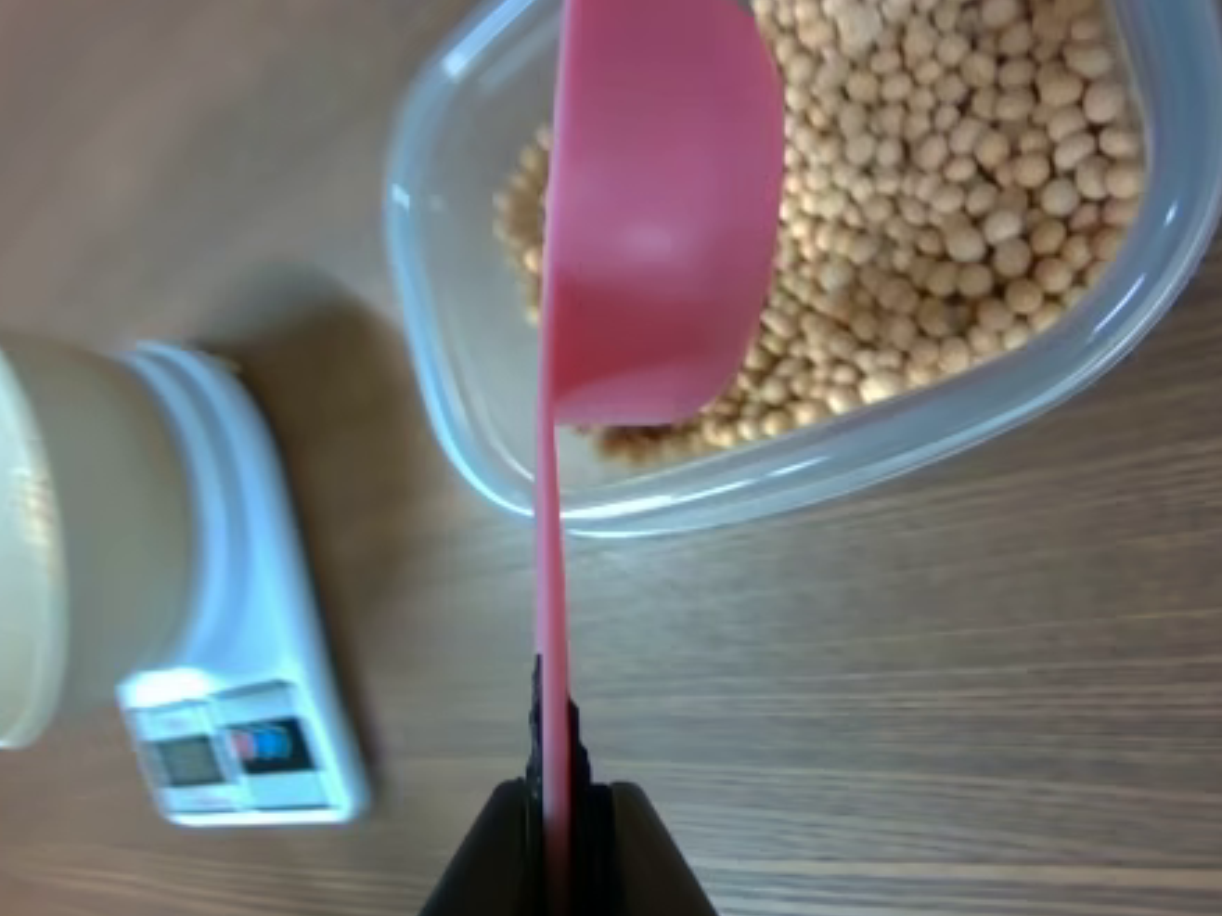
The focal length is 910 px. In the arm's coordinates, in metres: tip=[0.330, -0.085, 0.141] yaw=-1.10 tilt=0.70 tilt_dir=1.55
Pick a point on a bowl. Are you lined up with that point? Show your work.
Bowl: pixel (480, 96)
Where the gripper would land, going straight down: (960, 580)
Gap right in the image ≈ -0.096 m
Gap up in the image ≈ 0.113 m
Image right, in the arm's axes = (cos(yaw), sin(yaw)) = (cos(-1.10), sin(-1.10)) = (0.454, -0.891)
Image up, in the arm's axes = (-sin(yaw), cos(yaw)) = (0.891, 0.454)
Move = gap right * image right + gap up * image up = -0.096 * (0.454, -0.891) + 0.113 * (0.891, 0.454) = (0.057, 0.137) m
Goal = tip + move = (0.330, -0.085) + (0.057, 0.137) = (0.387, 0.052) m
Length of the move = sqrt(0.057^2 + 0.137^2) = 0.148 m
Lined up (within 0.02 m)? 0.148 >= 0.02, so no
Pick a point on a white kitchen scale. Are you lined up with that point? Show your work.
White kitchen scale: pixel (243, 741)
Where the gripper would land, going straight down: (960, 580)
Gap right in the image ≈ -0.287 m
Gap up in the image ≈ -0.109 m
Image right, in the arm's axes = (cos(yaw), sin(yaw)) = (cos(-1.10), sin(-1.10)) = (0.454, -0.891)
Image up, in the arm's axes = (-sin(yaw), cos(yaw)) = (0.891, 0.454)
Move = gap right * image right + gap up * image up = -0.287 * (0.454, -0.891) + (-0.109) * (0.891, 0.454) = (-0.227, 0.206) m
Goal = tip + move = (0.330, -0.085) + (-0.227, 0.206) = (0.103, 0.121) m
Length of the move = sqrt((-0.227)^2 + 0.206^2) = 0.307 m
Lined up (within 0.02 m)? 0.307 >= 0.02, so no
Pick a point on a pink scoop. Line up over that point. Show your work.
Pink scoop: pixel (672, 135)
Where the gripper would land, going straight down: (960, 580)
Gap right in the image ≈ -0.007 m
Gap up in the image ≈ 0.078 m
Image right, in the arm's axes = (cos(yaw), sin(yaw)) = (cos(-1.10), sin(-1.10)) = (0.454, -0.891)
Image up, in the arm's axes = (-sin(yaw), cos(yaw)) = (0.891, 0.454)
Move = gap right * image right + gap up * image up = -0.007 * (0.454, -0.891) + 0.078 * (0.891, 0.454) = (0.066, 0.042) m
Goal = tip + move = (0.330, -0.085) + (0.066, 0.042) = (0.396, -0.043) m
Length of the move = sqrt(0.066^2 + 0.042^2) = 0.078 m
Lined up before moving (within 0.02 m)? 0.078 >= 0.02, so no
